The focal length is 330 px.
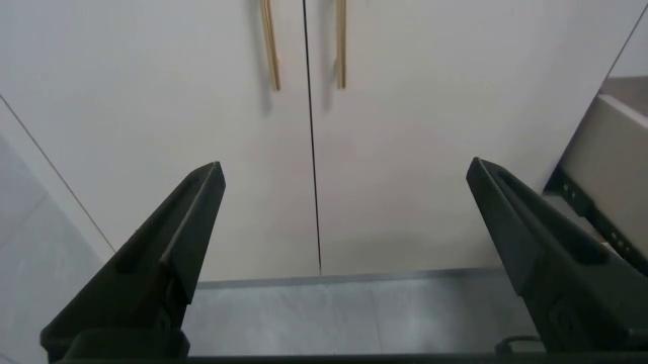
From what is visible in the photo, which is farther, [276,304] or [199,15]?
[276,304]

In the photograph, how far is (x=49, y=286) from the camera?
1.715 ft

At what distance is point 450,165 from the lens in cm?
50.3

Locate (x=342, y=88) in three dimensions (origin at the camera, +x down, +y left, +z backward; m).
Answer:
(-0.119, -0.024, -0.405)

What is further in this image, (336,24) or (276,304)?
(276,304)

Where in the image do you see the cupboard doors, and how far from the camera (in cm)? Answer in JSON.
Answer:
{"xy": [405, 152], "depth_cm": 48.3}

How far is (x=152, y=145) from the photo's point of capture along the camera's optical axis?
1.507ft

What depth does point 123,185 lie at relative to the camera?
1.669 ft

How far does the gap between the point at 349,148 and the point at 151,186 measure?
1.025 feet

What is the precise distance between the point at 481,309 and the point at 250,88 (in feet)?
2.293

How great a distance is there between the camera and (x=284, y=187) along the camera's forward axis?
51.9cm

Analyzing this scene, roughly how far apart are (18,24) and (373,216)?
0.523 metres

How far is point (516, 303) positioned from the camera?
764 mm

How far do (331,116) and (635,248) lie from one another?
47.7cm

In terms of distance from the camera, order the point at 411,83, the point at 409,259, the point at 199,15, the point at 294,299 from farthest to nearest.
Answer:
the point at 294,299
the point at 409,259
the point at 411,83
the point at 199,15

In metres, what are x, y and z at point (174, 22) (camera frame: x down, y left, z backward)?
(-0.175, 0.160, -0.353)

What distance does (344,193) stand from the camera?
1.753ft

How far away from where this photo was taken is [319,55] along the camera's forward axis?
38.2cm
